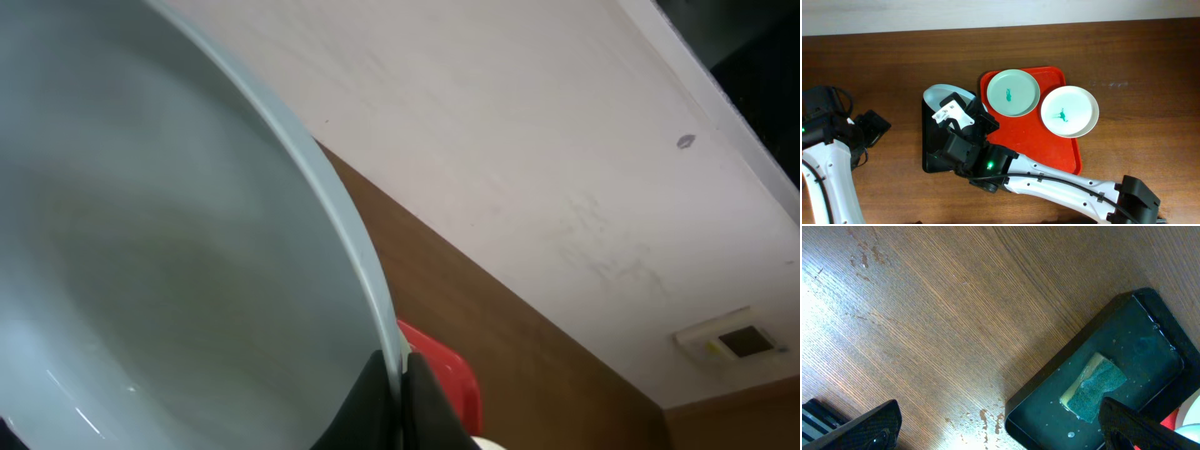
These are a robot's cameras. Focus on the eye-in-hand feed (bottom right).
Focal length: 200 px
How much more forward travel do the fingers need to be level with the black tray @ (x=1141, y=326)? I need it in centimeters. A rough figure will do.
roughly 21 centimeters
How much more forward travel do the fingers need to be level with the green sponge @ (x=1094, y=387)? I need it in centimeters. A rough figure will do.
roughly 16 centimeters
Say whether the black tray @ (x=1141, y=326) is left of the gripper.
no
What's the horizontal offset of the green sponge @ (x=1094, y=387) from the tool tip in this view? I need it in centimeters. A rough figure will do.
right by 14 centimeters
